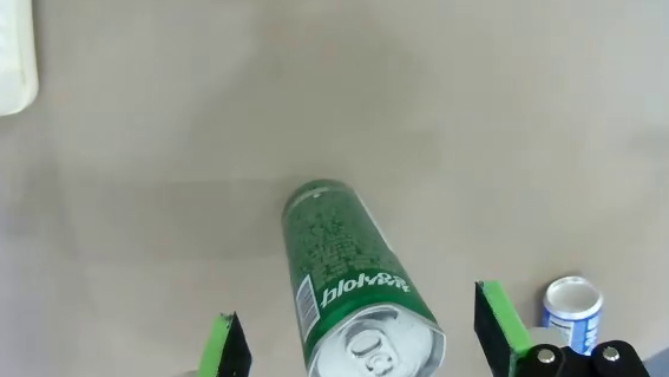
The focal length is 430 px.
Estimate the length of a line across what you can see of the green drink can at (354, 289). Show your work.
Physical size ≈ 4.8 cm
Edges: (298, 325), (399, 262)
Size in pixels = √((399 - 298)² + (325 - 262)²) = 119 px
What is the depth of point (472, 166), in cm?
28.2
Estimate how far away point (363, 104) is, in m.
0.253
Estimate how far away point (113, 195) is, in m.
0.237
